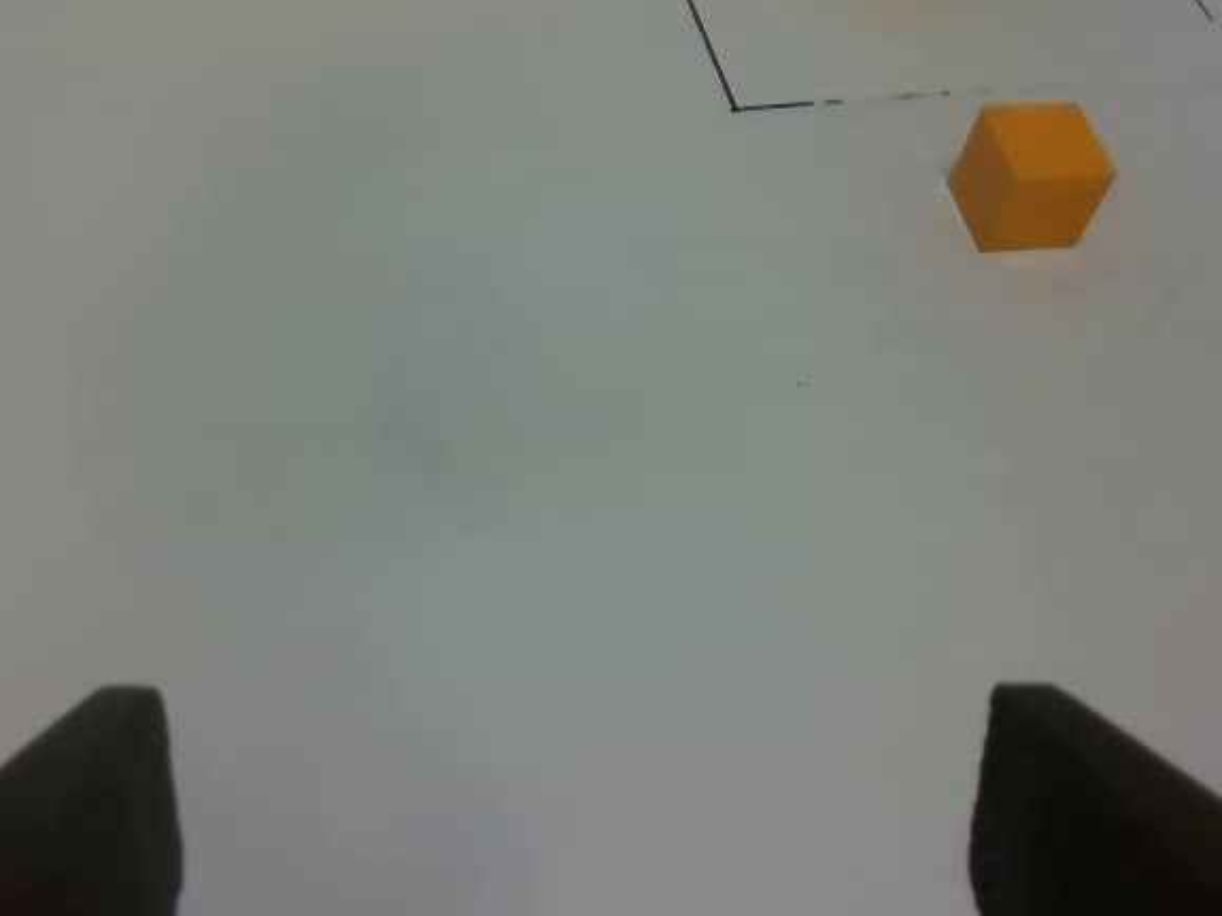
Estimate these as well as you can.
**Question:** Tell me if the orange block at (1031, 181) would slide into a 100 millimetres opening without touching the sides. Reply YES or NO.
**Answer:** YES

